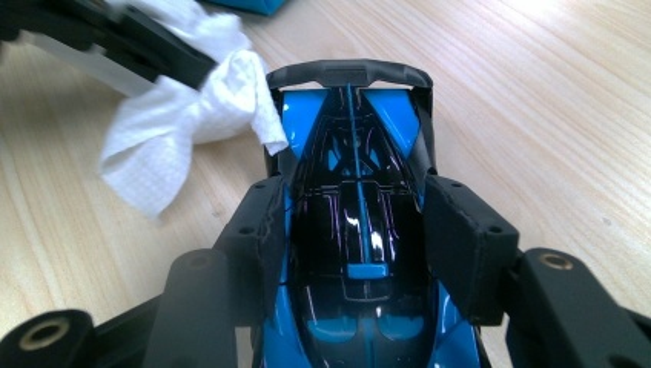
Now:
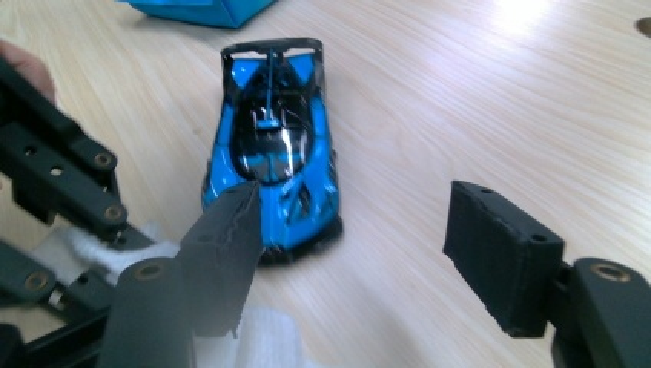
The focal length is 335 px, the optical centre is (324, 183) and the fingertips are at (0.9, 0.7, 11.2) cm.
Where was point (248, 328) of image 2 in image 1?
out of view
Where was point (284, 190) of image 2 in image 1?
out of view
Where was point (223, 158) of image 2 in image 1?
[277, 317]
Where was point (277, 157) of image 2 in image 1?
[380, 331]
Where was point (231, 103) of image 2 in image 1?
[286, 191]
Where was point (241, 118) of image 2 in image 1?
[310, 237]
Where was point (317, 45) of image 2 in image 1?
[420, 79]
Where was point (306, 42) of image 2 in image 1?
[402, 72]
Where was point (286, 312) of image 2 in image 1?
out of view
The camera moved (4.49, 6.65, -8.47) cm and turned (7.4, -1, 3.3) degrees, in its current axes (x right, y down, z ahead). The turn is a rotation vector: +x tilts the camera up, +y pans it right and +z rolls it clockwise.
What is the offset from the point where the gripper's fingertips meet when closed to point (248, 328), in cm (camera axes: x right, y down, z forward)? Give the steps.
Match in image 1: out of view, so can't triangulate
Estimated depth ≈ 14.1 cm
Right of the camera = (x - centre x) × depth / focal length = (248 - 324) × 14.1 / 335 = -3.2 cm
Down from the camera = (y - centre y) × depth / focal length = (328 - 183) × 14.1 / 335 = 6.1 cm
From the fingertips = (right, down, depth) - fingertips = (-3.2, 6.1, 14.1) - (0.9, 0.7, 11.2) = (-4.1, 5.4, 2.9) cm
If I closed now, would that point be between the fingertips? no
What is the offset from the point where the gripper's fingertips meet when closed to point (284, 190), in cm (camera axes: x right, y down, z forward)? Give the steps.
Match in image 1: out of view, so can't triangulate
Estimated depth ≈ 16.2 cm
Right of the camera = (x - centre x) × depth / focal length = (284 - 324) × 16.2 / 335 = -1.9 cm
Down from the camera = (y - centre y) × depth / focal length = (190 - 183) × 16.2 / 335 = 0.3 cm
From the fingertips = (right, down, depth) - fingertips = (-1.9, 0.3, 16.2) - (0.9, 0.7, 11.2) = (-2.8, -0.4, 5.0) cm
If I closed now, would that point be between the fingertips? no
